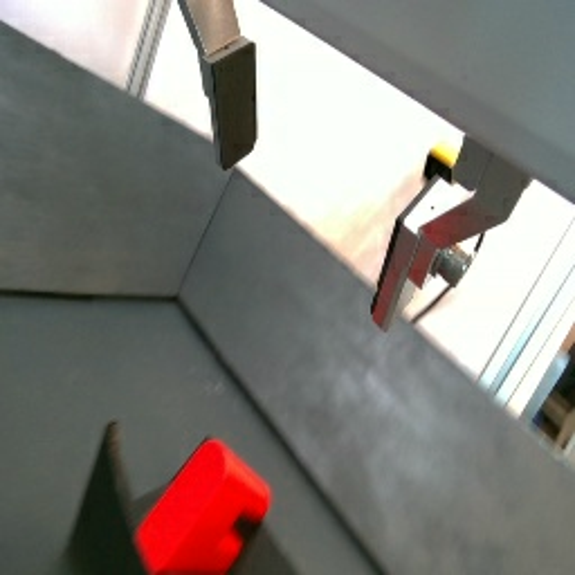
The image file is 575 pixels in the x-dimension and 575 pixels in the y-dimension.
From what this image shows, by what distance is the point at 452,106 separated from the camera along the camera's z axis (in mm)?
68

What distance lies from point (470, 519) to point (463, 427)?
73 mm

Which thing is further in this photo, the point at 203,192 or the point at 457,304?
the point at 203,192

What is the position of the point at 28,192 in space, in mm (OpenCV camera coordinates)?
(-256, -75, 353)

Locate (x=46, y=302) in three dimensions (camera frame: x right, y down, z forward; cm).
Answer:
(-24.3, 1.0, 36.1)

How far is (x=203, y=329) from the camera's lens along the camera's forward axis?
18.55 inches

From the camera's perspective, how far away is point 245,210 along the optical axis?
22.49 inches

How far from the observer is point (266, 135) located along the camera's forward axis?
2.283 ft

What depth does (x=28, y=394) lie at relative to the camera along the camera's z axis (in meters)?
0.276

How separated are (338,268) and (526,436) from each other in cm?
26.8

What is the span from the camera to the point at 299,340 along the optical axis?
0.454m

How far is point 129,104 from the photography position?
463 mm

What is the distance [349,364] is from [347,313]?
2.32 inches

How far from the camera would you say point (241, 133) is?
0.508 ft

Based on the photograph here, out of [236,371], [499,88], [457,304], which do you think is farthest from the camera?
[457,304]

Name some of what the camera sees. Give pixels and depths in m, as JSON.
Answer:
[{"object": "fixture", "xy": [102, 506], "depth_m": 0.197}]

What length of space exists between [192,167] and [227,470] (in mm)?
437

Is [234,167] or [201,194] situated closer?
[201,194]
